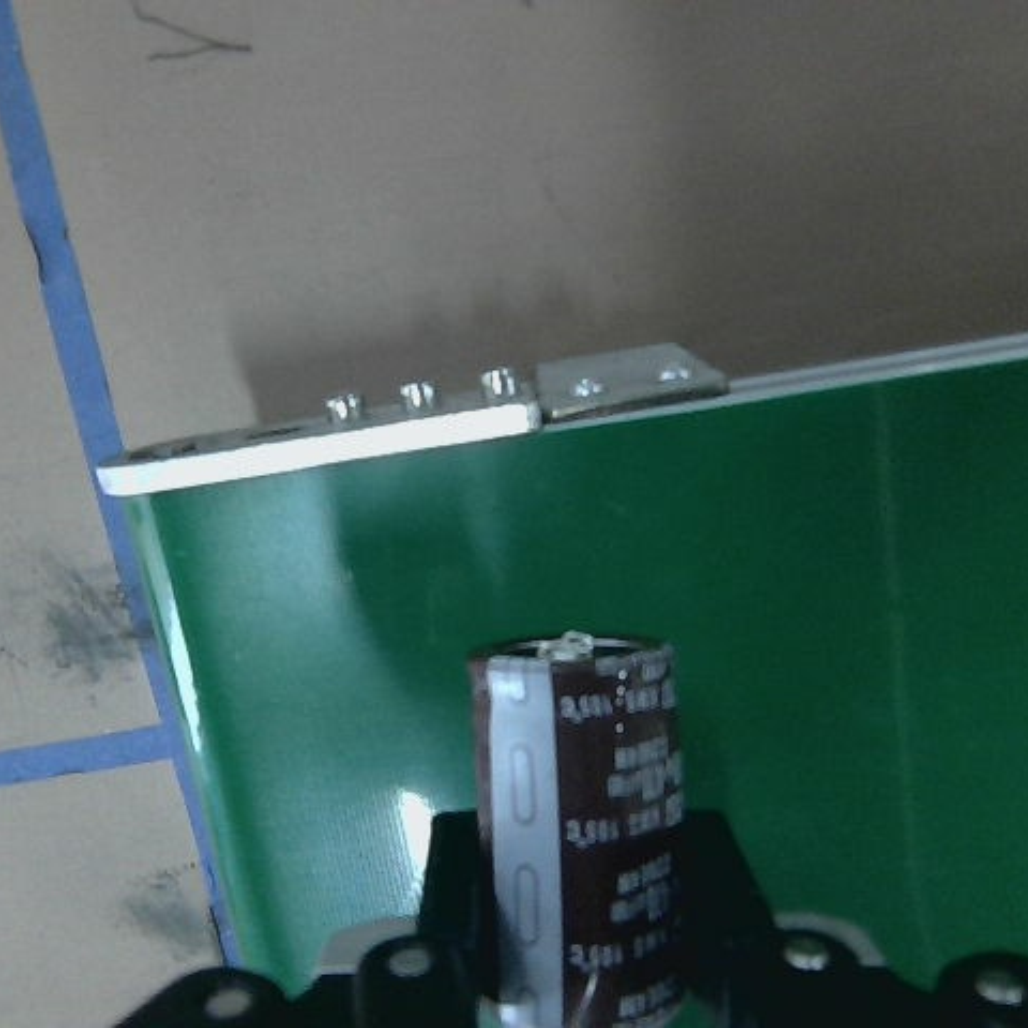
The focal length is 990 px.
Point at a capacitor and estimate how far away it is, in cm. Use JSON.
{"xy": [575, 712], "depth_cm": 13.0}
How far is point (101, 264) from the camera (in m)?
0.239
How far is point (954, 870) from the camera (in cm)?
19.5
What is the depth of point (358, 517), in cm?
18.1
